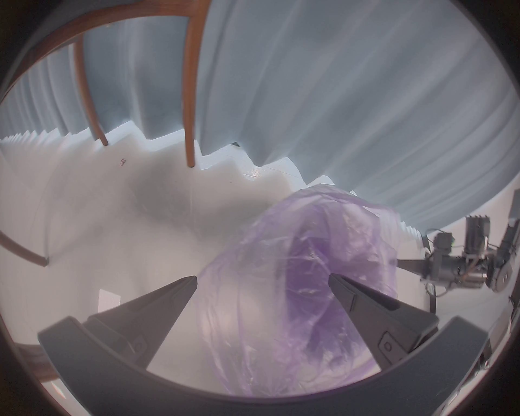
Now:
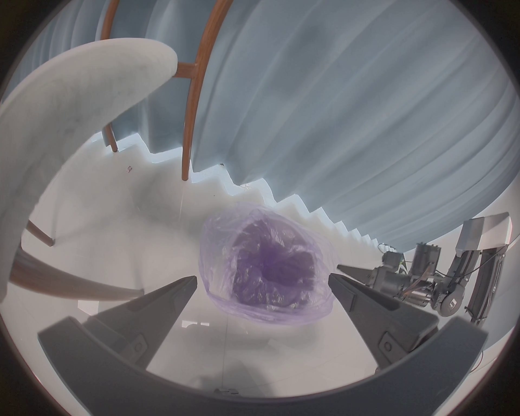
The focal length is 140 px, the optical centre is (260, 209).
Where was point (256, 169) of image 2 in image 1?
[281, 144]
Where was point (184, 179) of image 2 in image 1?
[191, 165]
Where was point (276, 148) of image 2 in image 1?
[307, 114]
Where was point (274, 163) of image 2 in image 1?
[302, 136]
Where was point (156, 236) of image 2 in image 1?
[162, 241]
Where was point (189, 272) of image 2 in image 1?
[208, 283]
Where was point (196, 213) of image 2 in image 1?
[210, 206]
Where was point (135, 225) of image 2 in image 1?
[135, 229]
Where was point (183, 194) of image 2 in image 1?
[192, 183]
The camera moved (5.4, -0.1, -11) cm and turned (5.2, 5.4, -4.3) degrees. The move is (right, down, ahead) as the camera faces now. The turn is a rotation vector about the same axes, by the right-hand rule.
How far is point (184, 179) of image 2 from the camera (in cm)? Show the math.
In image 1: (191, 165)
Lens distortion: too large to triangulate
Estimated depth ~ 49.5 cm
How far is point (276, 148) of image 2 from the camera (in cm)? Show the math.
In image 1: (307, 114)
Lens distortion: too large to triangulate
Estimated depth ~ 46.0 cm
